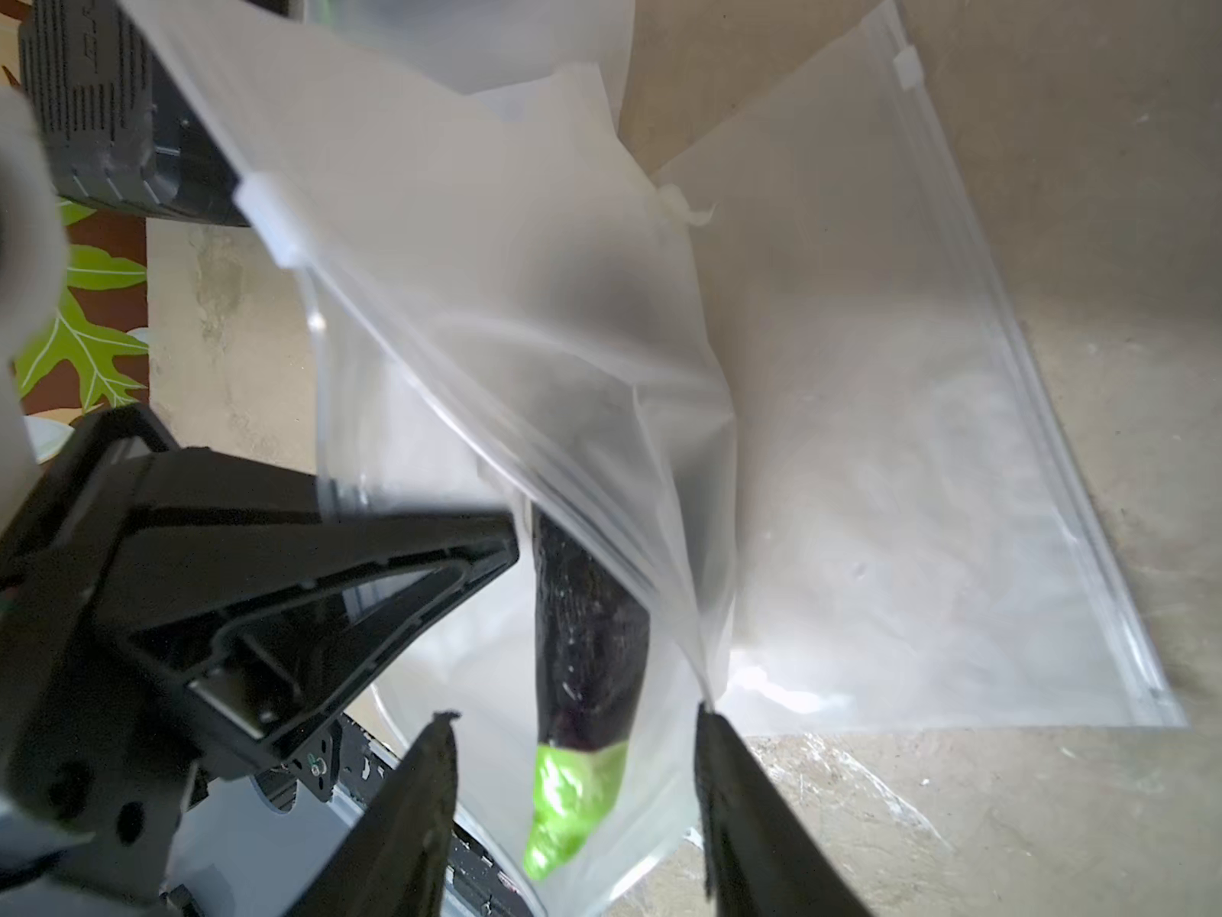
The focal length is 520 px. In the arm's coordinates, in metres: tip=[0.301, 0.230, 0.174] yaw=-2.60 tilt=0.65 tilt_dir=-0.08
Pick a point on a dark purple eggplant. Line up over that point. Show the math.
Dark purple eggplant: pixel (587, 628)
Where the gripper would land: (762, 544)
Offset right in the image ~ -0.013 m
Offset up in the image ~ 0.010 m, after correcting for the viewing angle (in raw pixels, the point is below the landing spot)
Image right, in the arm's axes = (cos(yaw), sin(yaw)) = (cos(-2.60), sin(-2.60)) = (-0.857, -0.516)
Image up, in the arm's axes = (-sin(yaw), cos(yaw)) = (0.516, -0.857)
Move = offset right * image right + offset up * image up = -0.013 * (-0.857, -0.516) + 0.010 * (0.516, -0.857) = (0.016, -0.002) m
Goal = tip + move = (0.301, 0.230) + (0.016, -0.002) = (0.317, 0.228) m
Length of the move = sqrt(0.016**2 + (-0.002)**2) = 0.016 m
Lined up already (within 0.02 m)? 0.016 < 0.02, so yes
